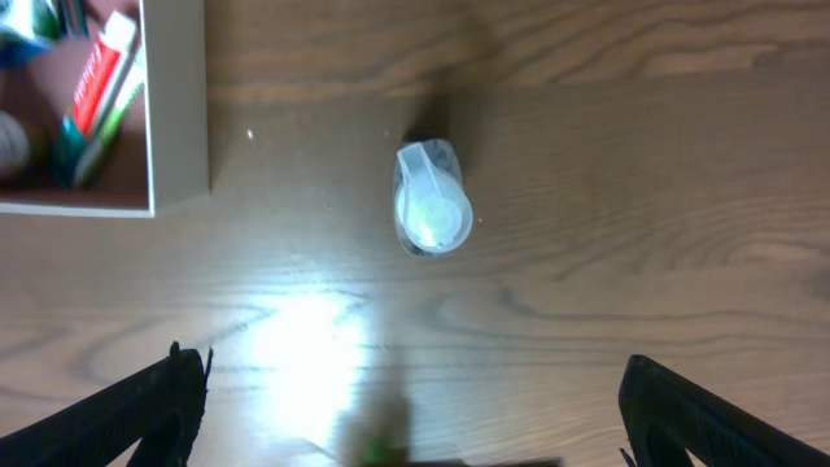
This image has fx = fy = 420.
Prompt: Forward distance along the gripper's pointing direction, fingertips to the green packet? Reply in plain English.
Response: 25.9 cm along the approach axis.

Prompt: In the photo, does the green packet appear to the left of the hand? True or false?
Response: true

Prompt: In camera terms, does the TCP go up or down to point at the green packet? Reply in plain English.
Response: I'd say up.

